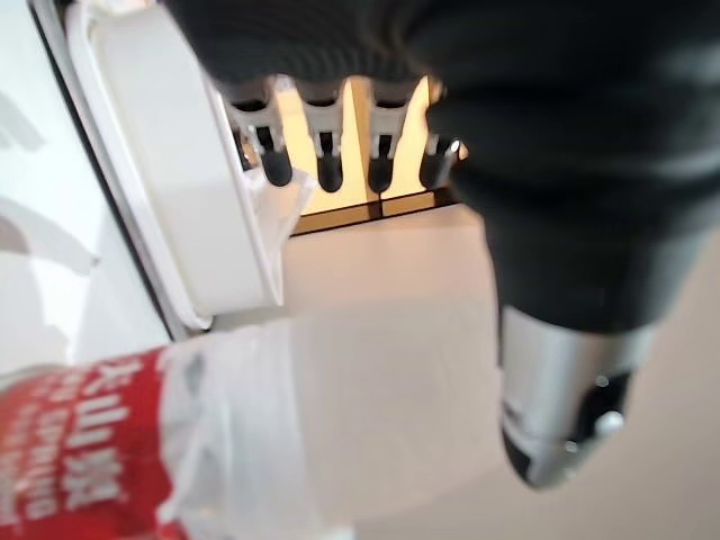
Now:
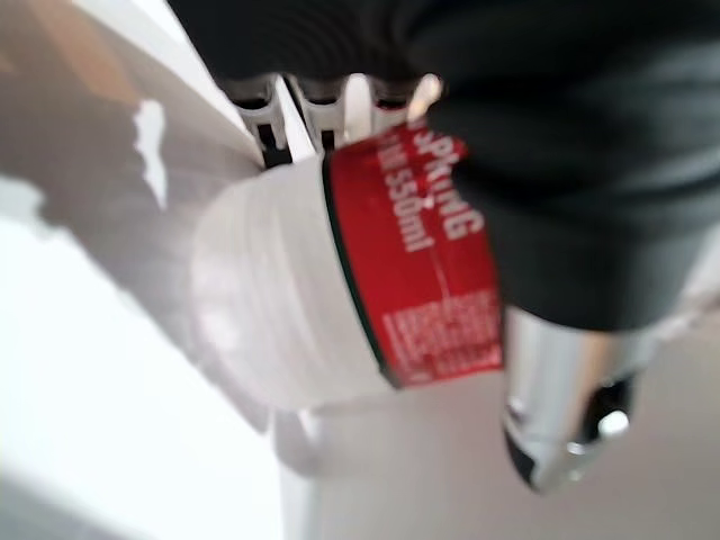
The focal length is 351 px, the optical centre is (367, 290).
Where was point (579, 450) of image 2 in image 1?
on the gripper
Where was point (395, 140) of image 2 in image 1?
moved
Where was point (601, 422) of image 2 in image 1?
on the gripper
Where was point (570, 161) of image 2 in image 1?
on the gripper
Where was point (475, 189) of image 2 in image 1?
on the gripper
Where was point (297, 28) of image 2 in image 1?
on the gripper
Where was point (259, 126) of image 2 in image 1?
on the gripper
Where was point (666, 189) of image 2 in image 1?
on the gripper
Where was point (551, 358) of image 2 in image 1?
on the gripper
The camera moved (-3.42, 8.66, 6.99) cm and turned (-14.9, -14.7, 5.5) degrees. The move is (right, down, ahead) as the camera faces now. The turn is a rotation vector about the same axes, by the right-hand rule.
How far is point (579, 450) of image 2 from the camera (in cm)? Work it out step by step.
Same point in image 1: it moves with the camera, so can't triangulate
Depth by eye: about 8.3 cm
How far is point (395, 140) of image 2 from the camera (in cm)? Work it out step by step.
Same point in image 1: it moved, so can't triangulate
Depth by eye: about 9.9 cm
